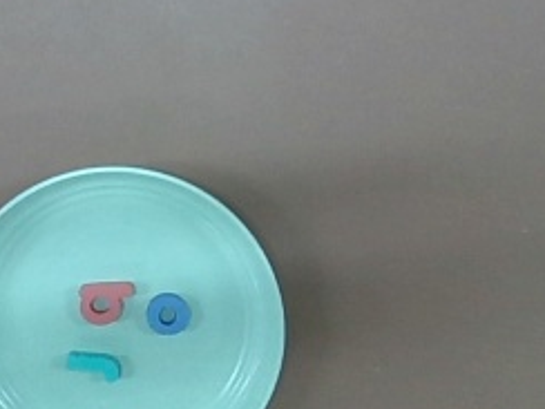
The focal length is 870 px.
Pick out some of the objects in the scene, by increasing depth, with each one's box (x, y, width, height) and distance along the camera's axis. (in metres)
teal plastic piece: [67, 351, 56, 31], 0.522 m
red plastic piece: [78, 282, 58, 44], 0.524 m

